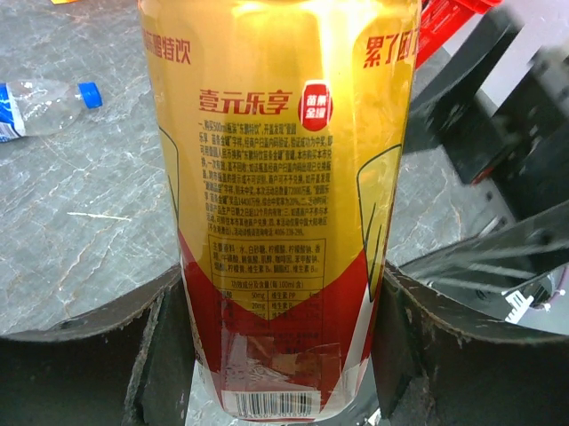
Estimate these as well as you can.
Compute the depth of the spot at pixel (441, 83) in camera coordinates. Round it. Answer: ~21 cm
Compute the depth of the spot at pixel (76, 149) in camera coordinates. Round it. Answer: ~43 cm
Compute the depth of the spot at pixel (258, 275) in camera coordinates. Round it. Answer: ~9 cm
